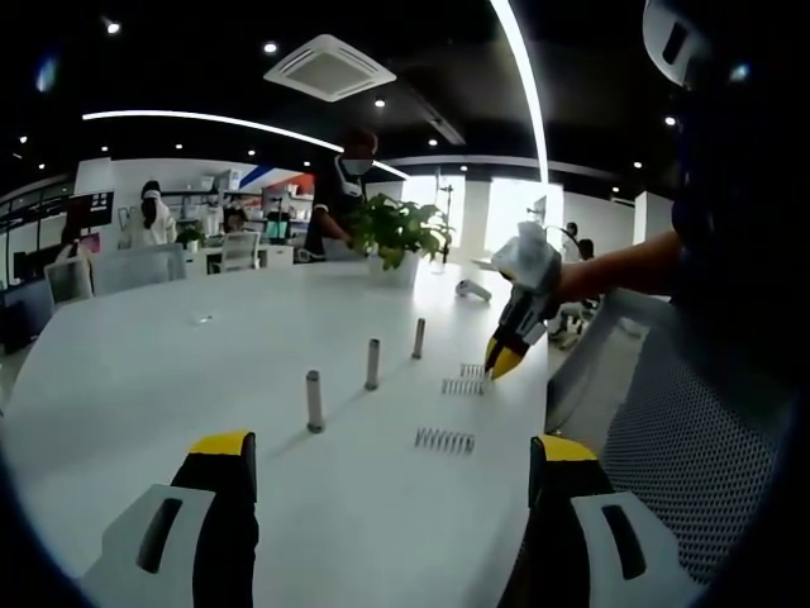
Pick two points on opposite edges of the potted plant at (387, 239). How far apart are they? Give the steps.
Actual size ~ 32.2 cm
Edge pixels: (353, 232), (440, 251)
Size in pixels = sqrt((440 - 353)**2 + (251 - 232)**2) = 89 px
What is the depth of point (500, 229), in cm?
450.7
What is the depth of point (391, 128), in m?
3.78
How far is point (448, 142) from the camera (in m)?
4.15
